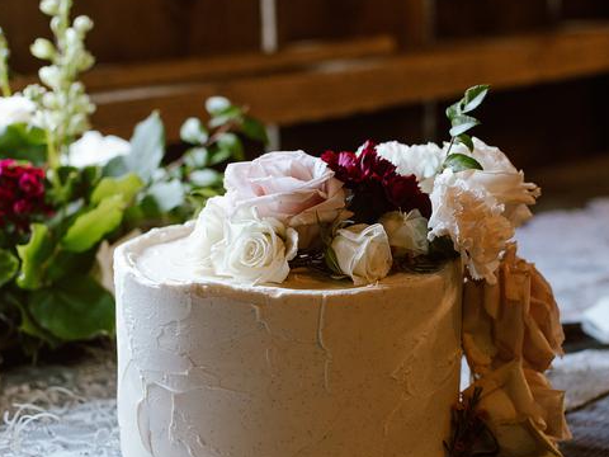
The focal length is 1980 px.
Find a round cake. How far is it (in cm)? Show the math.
Position in the image: (282, 382)
Endpoints: (119, 364), (454, 400)
Size in pixels = √((454 − 119)² + (400 − 364)²) = 337 px
Real size ≈ 16.4 cm
Distance from the camera = focal length × real size / size in pixels = 1980 × 16.4 / 337 = 96.4 cm
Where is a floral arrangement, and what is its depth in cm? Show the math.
Position in the image: (416, 238)
Endpoints: (268, 154), (569, 432)
Size in pixels = √((569 − 268)² + (432 − 154)²) = 410 px
Real size ≈ 20.4 cm
Distance from the camera = focal length × real size / size in pixels = 1980 × 20.4 / 410 = 98.5 cm
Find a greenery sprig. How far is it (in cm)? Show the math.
Position in the image: (463, 128)
Endpoints: (456, 169), (472, 86)
Size in pixels = √((472 − 456)² + (169 − 86)²) = 85 px
Real size ≈ 4.2 cm
Distance from the camera = focal length × real size / size in pixels = 1980 × 4.2 / 85 = 97.8 cm
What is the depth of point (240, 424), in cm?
95.3
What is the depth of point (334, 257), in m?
0.964
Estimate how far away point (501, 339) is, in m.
1.021
